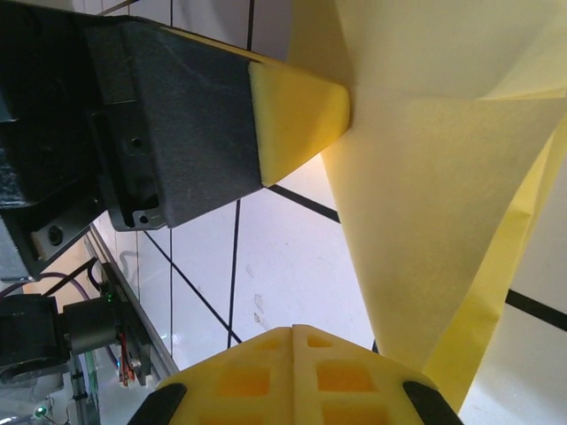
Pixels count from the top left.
(1) From where the camera stands, is the spot at (x=121, y=324) or the spot at (x=314, y=345) closer? Return JSON.
Solution: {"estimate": "spot at (x=314, y=345)"}
(2) From where the camera stands, is the spot at (x=402, y=361) or the spot at (x=282, y=369) closer? Return JSON.
Solution: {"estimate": "spot at (x=282, y=369)"}
(3) From where the camera stands, is the spot at (x=313, y=343) or the spot at (x=104, y=223) closer? Return JSON.
Solution: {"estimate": "spot at (x=313, y=343)"}
